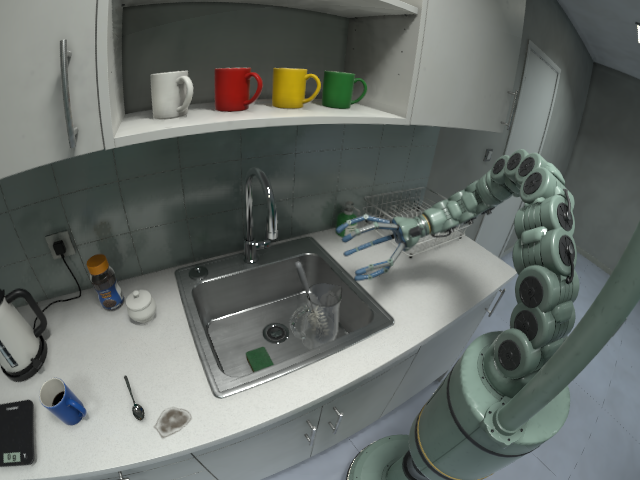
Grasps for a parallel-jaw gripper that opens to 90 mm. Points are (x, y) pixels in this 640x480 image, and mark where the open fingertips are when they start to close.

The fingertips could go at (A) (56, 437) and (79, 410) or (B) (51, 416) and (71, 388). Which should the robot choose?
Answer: B

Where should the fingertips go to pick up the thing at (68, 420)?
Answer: [[53, 418], [76, 393]]

